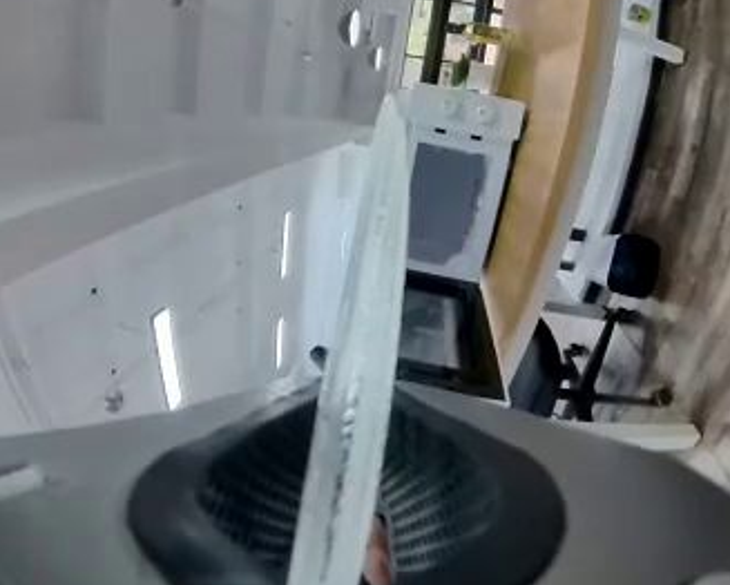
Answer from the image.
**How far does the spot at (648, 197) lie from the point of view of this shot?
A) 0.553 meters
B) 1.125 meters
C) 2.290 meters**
B

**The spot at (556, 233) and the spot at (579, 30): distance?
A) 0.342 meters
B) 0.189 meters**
A

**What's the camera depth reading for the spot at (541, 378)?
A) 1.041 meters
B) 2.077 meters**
A

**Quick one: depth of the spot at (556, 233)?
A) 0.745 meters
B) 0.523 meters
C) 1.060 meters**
B

